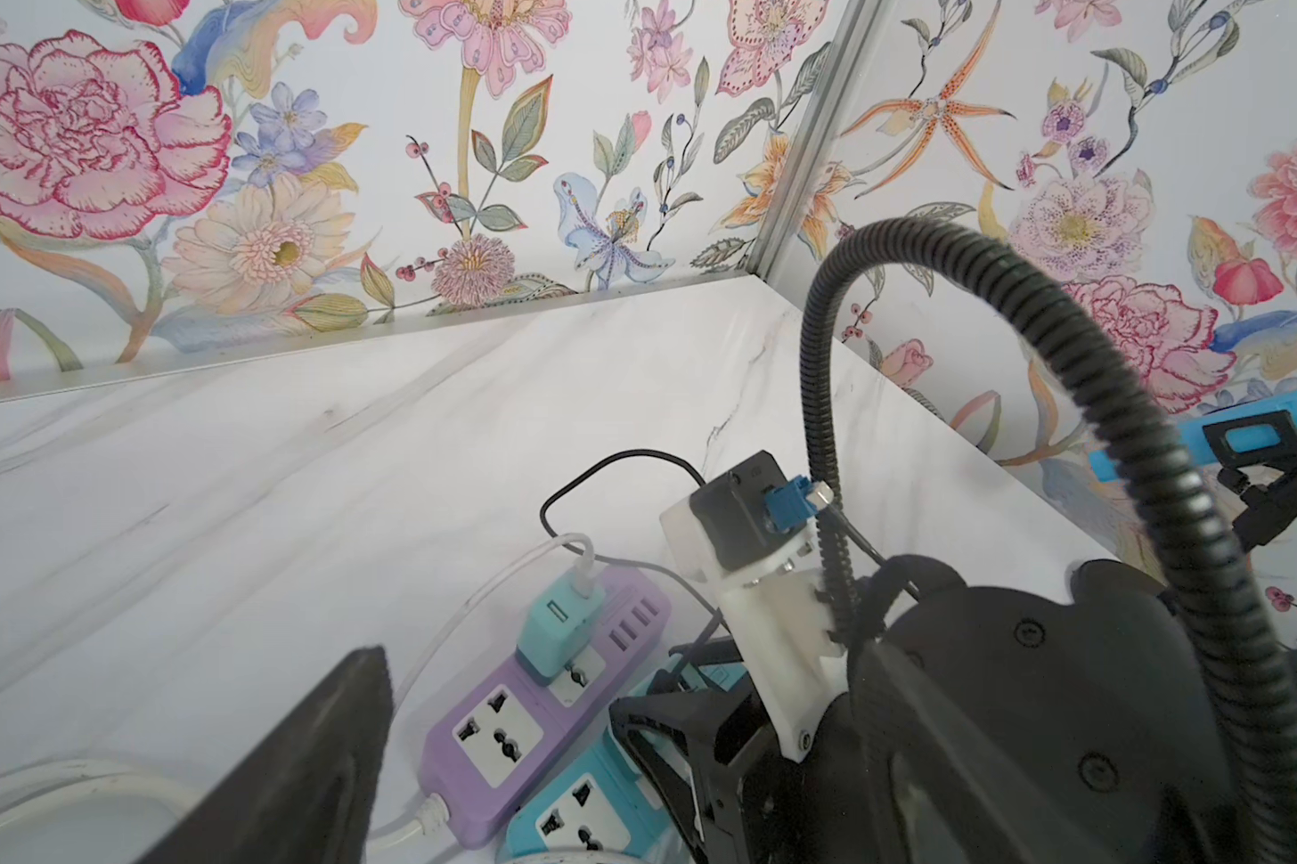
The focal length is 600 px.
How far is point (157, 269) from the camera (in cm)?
45.5
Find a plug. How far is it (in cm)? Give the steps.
Position in the image: (565, 611)
Opposite edges: (523, 662), (599, 585)
Size in pixels = sqrt((599 - 523)^2 + (662 - 585)^2) = 108 px
True size ≈ 5.3 cm
Distance = focal length * true size / size in pixels = 600 * 5.3 / 108 = 29.4 cm
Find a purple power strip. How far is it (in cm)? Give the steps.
Position in the image: (535, 715)
Opposite edges: (500, 663), (579, 733)
Size in pixels = sqrt((579 - 500)^2 + (733 - 663)^2) = 106 px
True size ≈ 5.2 cm
Distance = focal length * true size / size in pixels = 600 * 5.2 / 106 = 29.4 cm
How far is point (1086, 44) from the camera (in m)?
0.593
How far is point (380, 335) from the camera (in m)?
0.576
